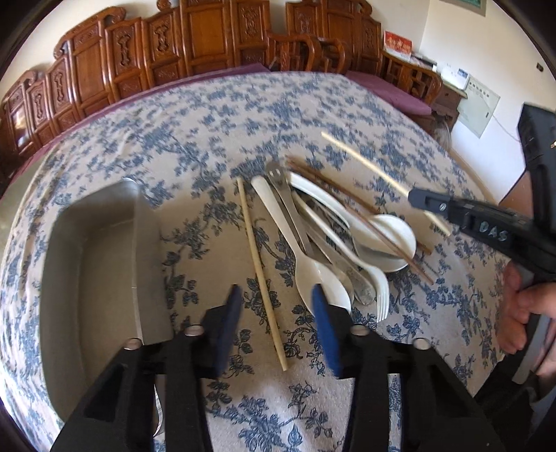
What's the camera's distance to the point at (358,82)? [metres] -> 0.794 m
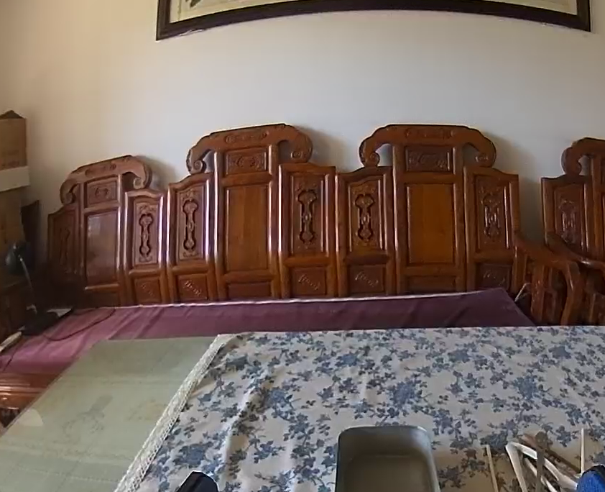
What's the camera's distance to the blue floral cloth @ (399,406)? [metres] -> 0.691 m
